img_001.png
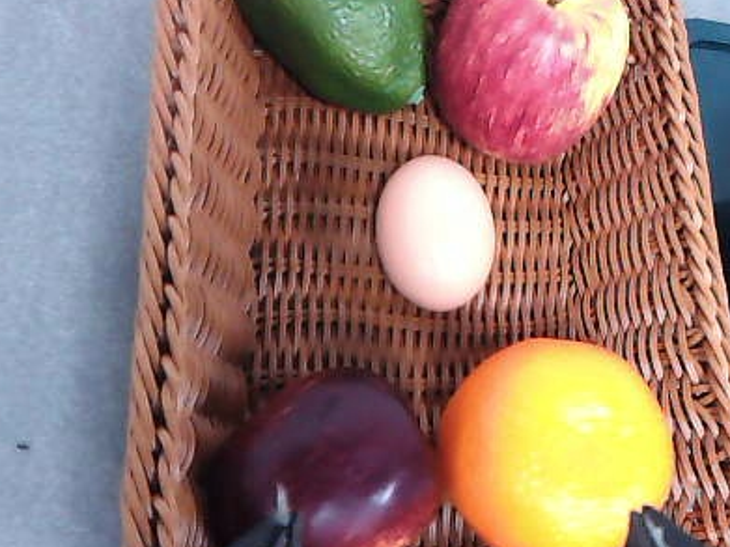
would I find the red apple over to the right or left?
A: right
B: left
A
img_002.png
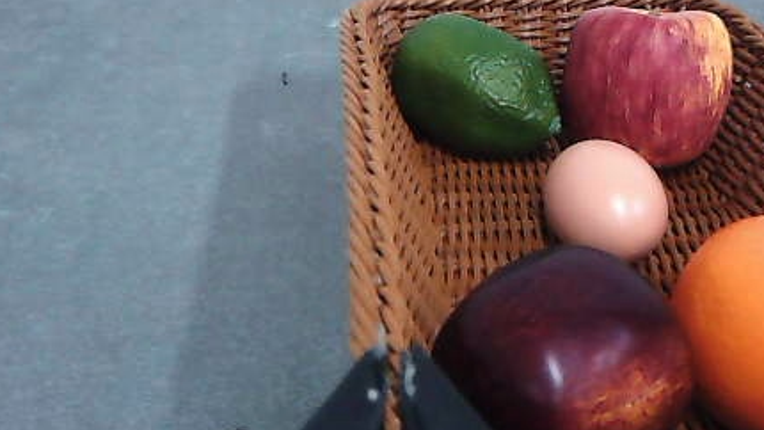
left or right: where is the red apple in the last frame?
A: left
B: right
B
